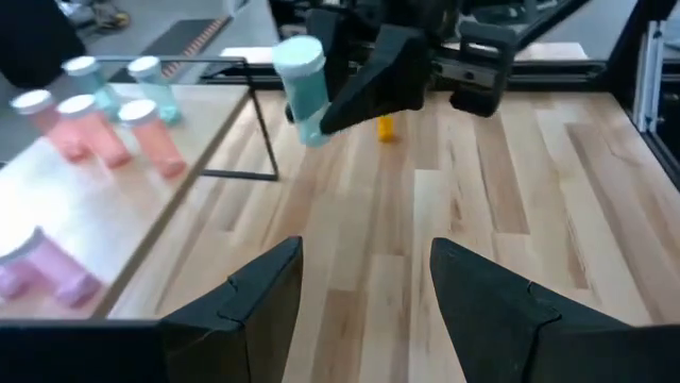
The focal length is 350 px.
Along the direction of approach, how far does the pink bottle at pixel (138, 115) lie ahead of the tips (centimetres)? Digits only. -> 16.0
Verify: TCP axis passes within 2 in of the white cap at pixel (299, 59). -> no
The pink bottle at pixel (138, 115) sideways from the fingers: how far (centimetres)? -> left 16.1
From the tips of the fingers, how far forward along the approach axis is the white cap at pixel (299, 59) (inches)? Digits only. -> 3.0
